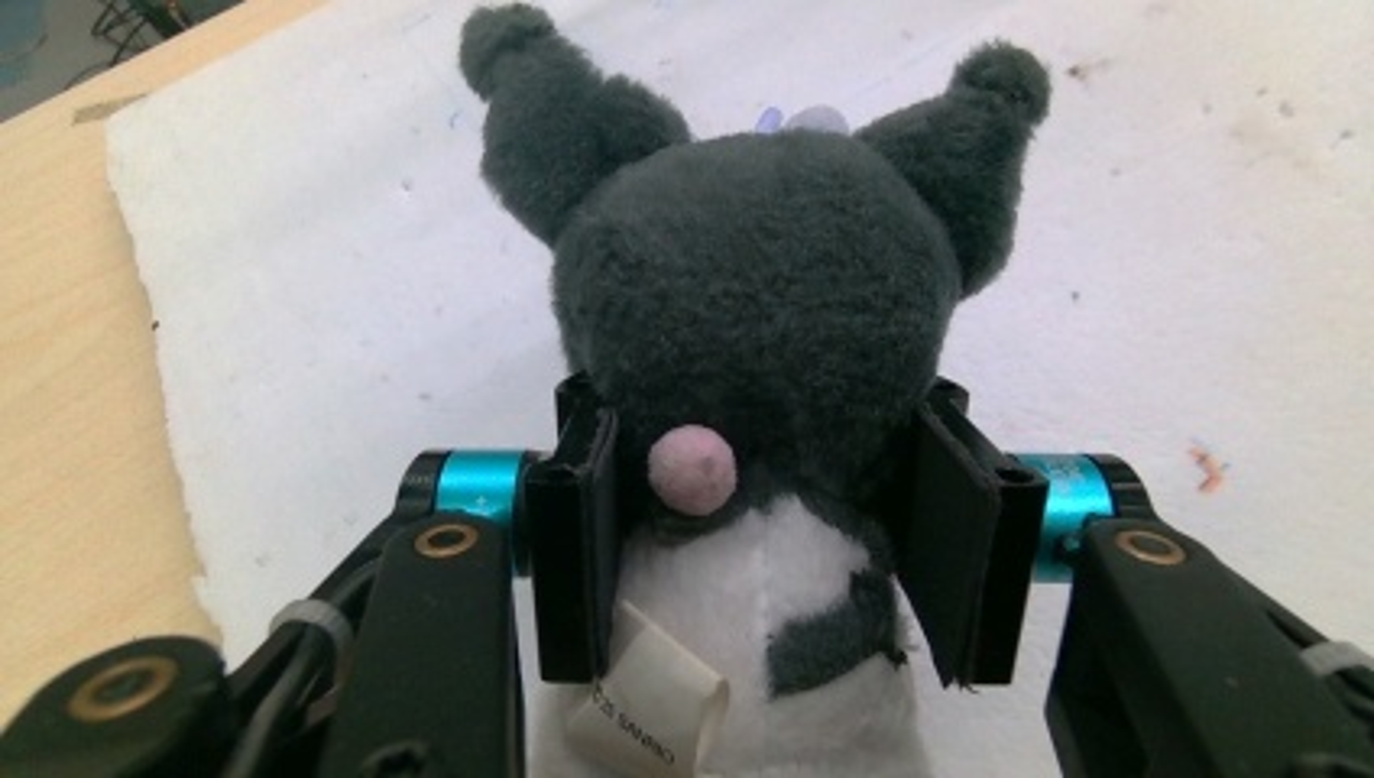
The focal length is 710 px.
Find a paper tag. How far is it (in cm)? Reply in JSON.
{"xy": [646, 721], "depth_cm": 7.7}
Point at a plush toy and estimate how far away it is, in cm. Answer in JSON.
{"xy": [769, 257], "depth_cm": 8.0}
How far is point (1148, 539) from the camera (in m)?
0.069
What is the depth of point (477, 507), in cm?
8.1
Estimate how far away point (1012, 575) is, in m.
0.074
